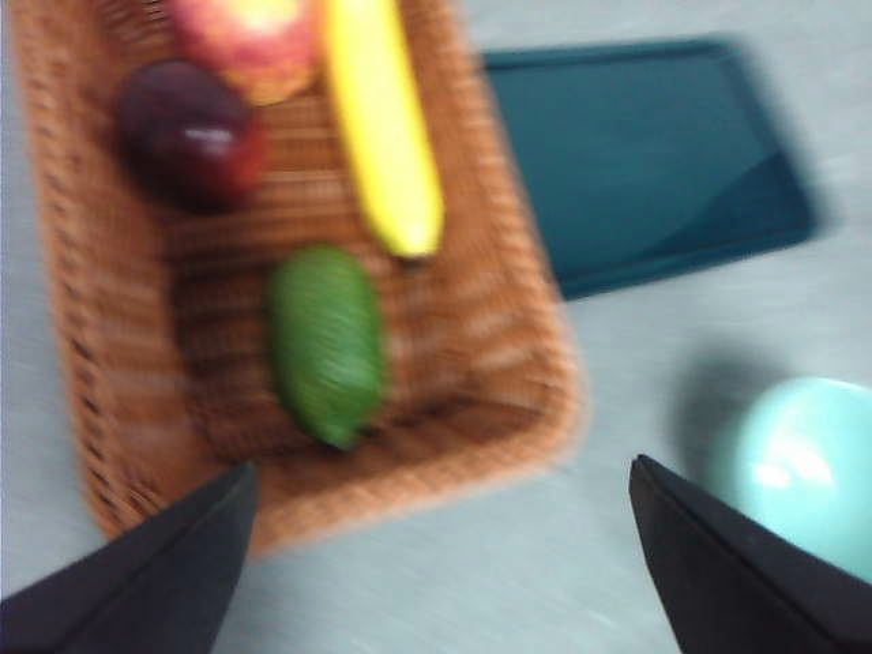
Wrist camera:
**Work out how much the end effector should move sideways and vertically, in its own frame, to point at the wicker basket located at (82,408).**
Move the gripper 5.1 inches left and 1.3 inches down.

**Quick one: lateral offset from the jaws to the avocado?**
Roughly 2.0 inches left.

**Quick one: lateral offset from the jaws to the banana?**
Roughly 1.3 inches left.

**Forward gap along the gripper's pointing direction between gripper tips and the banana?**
8.2 inches more.

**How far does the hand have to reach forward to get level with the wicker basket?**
Looks like 3.6 inches.

